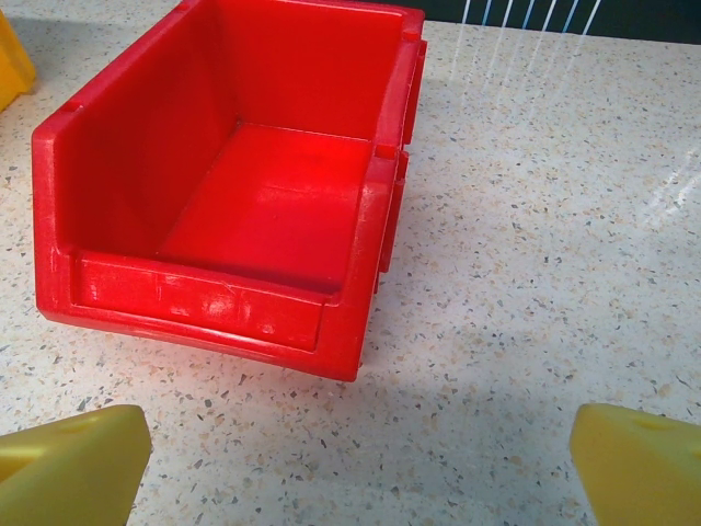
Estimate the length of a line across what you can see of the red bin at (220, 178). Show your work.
Actual size ~ 12.4 cm
Edges: (34, 134), (400, 198)
Size in the image = sqrt((400 - 34)**2 + (198 - 134)**2) = 372 px
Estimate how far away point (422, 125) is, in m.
0.288
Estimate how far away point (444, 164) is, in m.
0.263
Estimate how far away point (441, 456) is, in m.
0.158
